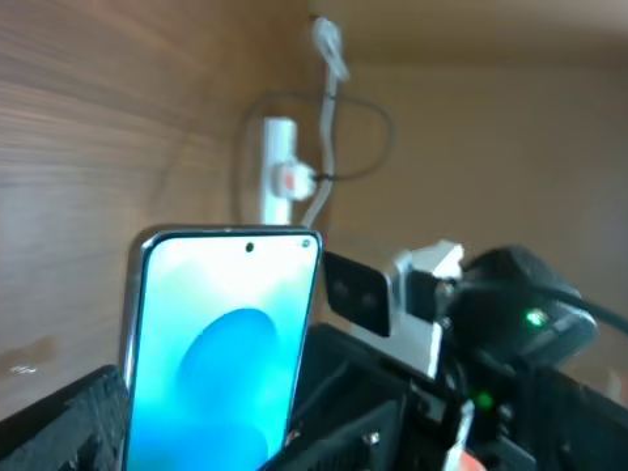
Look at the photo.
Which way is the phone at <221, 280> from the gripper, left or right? Left.
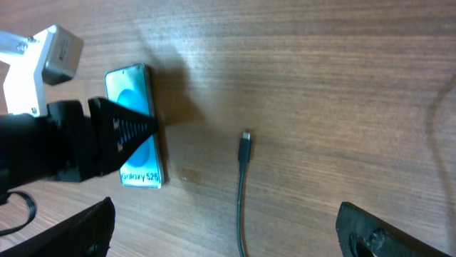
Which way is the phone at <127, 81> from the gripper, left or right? Left.
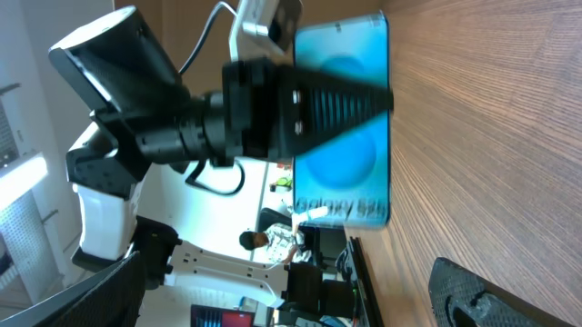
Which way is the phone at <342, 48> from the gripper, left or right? Right.
